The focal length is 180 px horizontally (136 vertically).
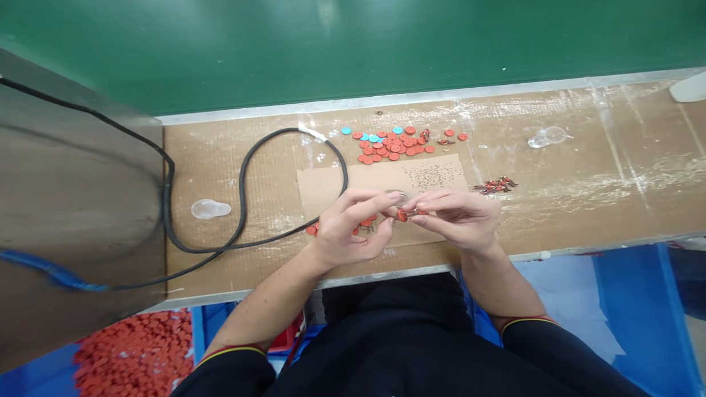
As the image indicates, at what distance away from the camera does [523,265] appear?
19.70 inches

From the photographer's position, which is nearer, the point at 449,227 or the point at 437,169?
the point at 449,227

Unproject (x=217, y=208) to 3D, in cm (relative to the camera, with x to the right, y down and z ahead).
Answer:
(-20.6, 2.1, 28.9)

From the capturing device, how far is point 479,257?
0.685 feet

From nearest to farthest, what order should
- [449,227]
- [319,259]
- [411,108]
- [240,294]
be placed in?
[449,227] → [319,259] → [240,294] → [411,108]

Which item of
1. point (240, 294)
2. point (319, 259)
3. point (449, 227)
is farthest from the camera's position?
point (240, 294)

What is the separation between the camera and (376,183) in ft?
0.998

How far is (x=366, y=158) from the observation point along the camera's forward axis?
31.2 centimetres

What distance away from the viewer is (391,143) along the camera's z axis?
311mm

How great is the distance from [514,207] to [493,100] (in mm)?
272

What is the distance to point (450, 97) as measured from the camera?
32.5 cm

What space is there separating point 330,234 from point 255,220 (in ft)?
0.704

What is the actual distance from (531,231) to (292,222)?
0.411m

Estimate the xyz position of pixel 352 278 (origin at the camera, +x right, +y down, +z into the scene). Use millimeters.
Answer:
(0, 173, 292)

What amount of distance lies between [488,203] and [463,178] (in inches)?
6.28

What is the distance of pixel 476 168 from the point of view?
304 mm

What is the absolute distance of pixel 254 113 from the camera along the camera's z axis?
34.0 cm

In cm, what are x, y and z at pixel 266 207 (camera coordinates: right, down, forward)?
(-14.5, 2.1, 31.5)

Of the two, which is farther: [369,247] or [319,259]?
[319,259]

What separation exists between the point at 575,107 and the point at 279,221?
0.618 metres

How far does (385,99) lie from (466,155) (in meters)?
0.206

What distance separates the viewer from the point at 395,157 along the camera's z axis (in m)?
0.308
